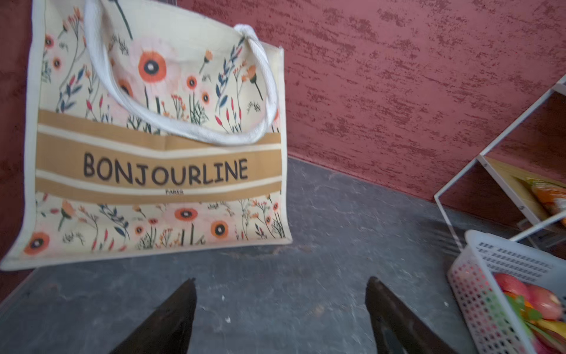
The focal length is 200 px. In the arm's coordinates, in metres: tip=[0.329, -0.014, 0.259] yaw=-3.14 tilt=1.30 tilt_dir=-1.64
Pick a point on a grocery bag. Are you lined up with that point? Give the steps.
Grocery bag: at (153, 171)
Where the gripper would land, going straight down: below the image
Offset right in the image ≈ -0.141 m
Offset up in the image ≈ 0.163 m
Image right, in the arm's axes = (cos(yaw), sin(yaw)) = (cos(-3.14), sin(-3.14)) = (-1.000, -0.002)
Image up, in the arm's axes = (-sin(yaw), cos(yaw)) = (0.002, -1.000)
Move = offset right * image right + offset up * image up = -0.141 * (-1.000, -0.002) + 0.163 * (0.002, -1.000) = (0.141, -0.163) m
Goal = tip + move = (0.329, -0.014) + (0.141, -0.163) = (0.470, -0.177) m
Length of the move = sqrt(0.141^2 + (-0.163)^2) = 0.216 m
Lined up (within 0.02 m)? 0.216 >= 0.02, so no
